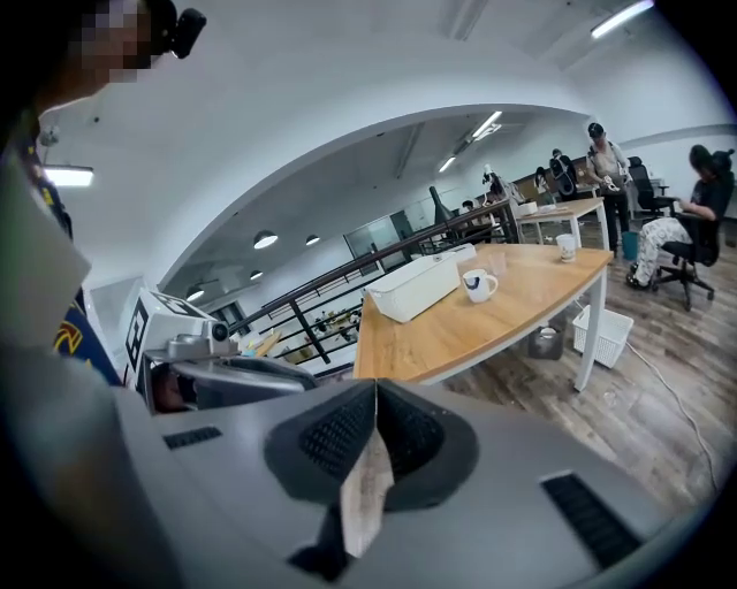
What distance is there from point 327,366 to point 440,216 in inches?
72.40

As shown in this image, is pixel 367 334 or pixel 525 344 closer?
pixel 367 334

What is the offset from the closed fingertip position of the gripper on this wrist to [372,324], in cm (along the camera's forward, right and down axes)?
(62.1, -0.6, 8.6)

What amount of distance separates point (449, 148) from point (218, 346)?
6.967m

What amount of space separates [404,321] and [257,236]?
3.697 metres

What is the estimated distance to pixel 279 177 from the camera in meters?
1.488

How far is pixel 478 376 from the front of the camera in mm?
1025

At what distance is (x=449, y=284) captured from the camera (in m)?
0.669

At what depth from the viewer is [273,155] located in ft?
4.358

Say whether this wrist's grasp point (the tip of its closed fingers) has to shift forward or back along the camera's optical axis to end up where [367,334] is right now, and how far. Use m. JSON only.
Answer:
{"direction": "forward", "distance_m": 0.558}

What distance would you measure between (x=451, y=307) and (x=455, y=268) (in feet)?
0.641

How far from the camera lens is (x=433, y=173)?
5499 millimetres

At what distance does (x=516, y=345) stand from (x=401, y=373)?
4.038ft

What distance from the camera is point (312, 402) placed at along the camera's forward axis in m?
0.068

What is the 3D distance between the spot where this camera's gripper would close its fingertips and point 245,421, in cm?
7.5

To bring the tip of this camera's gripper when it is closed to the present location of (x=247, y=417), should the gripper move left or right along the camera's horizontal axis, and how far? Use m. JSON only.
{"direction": "left", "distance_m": 0.038}

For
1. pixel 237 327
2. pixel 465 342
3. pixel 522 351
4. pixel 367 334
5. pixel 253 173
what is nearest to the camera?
pixel 465 342

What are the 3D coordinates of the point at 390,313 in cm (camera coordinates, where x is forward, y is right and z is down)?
(67.8, 6.0, 8.4)

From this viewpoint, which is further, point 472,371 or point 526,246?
point 472,371

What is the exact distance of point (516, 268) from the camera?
1.948 feet

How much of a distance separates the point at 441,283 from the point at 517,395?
85.4 cm

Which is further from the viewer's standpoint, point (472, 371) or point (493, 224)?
point (493, 224)

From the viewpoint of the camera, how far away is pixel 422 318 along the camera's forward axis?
23.62 inches

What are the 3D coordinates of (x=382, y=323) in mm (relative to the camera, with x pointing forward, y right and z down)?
(692, 29, 128)

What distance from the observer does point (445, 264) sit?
0.649m

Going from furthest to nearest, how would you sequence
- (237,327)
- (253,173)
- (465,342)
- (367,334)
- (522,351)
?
(237,327) → (253,173) → (522,351) → (367,334) → (465,342)

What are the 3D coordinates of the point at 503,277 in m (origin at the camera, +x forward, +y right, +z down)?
(0.581, 0.493, -0.056)
